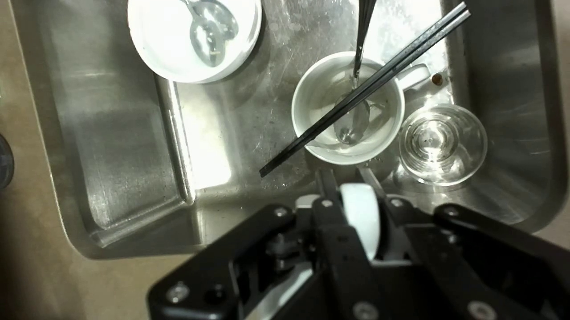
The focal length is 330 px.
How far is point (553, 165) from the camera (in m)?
0.22
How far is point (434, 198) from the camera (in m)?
0.37
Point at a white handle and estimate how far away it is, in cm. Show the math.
Pixel: (416, 74)
Edge pixels: (399, 83), (427, 68)
Size in pixels = √((427 − 399)² + (83 − 68)²) = 32 px
Real size ≈ 3.0 cm
Depth = focal length × real size ÷ size in pixels = 330 × 3.0 ÷ 32 = 30.9 cm
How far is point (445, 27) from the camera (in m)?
0.28
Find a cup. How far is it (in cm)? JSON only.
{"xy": [323, 86], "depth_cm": 35.1}
